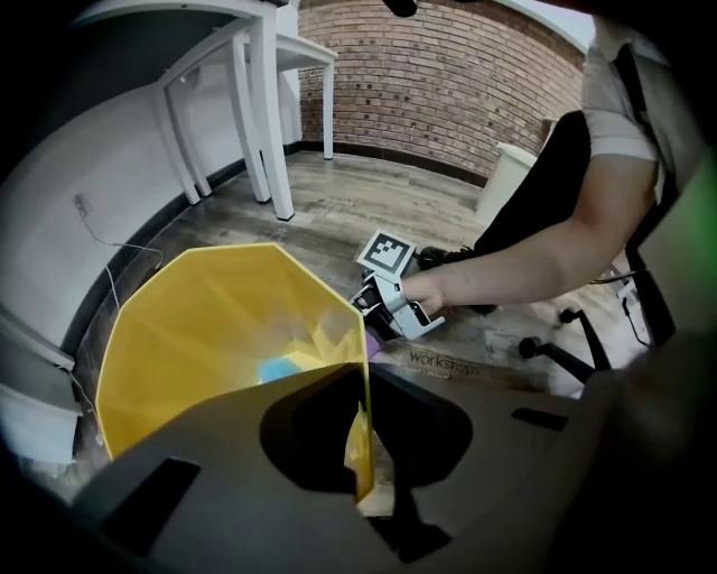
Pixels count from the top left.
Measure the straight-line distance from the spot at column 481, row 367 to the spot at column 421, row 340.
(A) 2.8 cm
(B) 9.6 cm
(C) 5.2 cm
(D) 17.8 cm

(D)

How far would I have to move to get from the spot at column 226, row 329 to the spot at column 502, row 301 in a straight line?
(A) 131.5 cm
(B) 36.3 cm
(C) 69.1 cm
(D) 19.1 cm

(B)

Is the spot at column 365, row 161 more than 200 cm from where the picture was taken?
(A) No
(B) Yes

(A)

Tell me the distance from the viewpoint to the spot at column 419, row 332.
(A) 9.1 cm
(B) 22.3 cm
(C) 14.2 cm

(B)

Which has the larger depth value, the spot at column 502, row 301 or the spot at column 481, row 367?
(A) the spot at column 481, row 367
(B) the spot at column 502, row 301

(A)

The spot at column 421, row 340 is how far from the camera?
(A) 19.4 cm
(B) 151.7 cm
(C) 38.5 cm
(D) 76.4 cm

(C)

